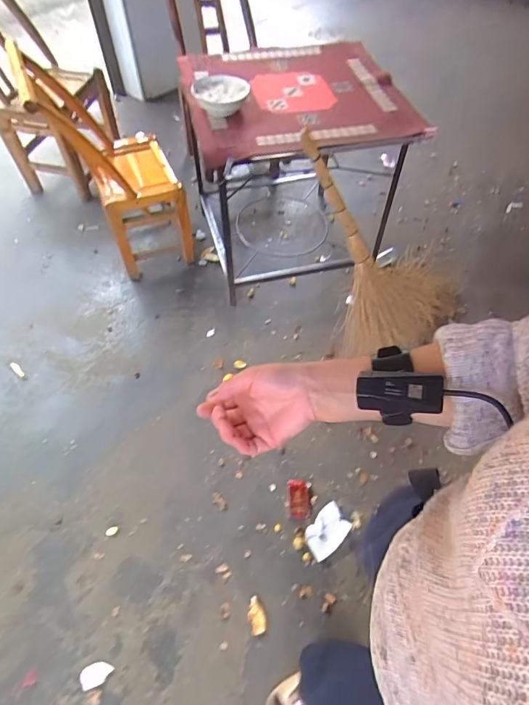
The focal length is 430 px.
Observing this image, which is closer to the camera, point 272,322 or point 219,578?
point 219,578

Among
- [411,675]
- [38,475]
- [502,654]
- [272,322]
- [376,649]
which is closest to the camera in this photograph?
[502,654]

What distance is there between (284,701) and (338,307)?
1.17 metres

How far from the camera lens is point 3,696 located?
1015mm

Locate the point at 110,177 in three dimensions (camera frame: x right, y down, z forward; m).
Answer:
(-0.529, -0.602, 1.538)

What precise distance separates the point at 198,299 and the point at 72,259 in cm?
65.3

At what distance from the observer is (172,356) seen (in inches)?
62.97

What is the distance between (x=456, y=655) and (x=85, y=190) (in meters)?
2.33

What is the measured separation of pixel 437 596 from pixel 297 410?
0.20 meters

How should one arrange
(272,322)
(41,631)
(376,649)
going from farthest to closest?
1. (272,322)
2. (41,631)
3. (376,649)

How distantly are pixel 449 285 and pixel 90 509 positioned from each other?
4.964ft

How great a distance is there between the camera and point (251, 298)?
1.74m

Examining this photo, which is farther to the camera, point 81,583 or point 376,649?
point 81,583

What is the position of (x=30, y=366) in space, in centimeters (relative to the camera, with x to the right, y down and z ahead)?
(-82.6, 5.3, 155.8)

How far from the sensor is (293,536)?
47.87 inches

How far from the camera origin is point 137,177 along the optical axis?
1.75 meters

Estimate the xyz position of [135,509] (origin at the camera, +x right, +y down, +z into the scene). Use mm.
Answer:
(-379, 462, 1269)

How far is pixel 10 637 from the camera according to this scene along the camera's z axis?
1.09 meters

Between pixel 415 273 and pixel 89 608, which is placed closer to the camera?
pixel 89 608

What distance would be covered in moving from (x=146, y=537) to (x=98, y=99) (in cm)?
217.3

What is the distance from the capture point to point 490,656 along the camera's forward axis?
19.4cm

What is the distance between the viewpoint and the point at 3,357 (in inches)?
62.72

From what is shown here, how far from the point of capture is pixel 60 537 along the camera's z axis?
1224 mm
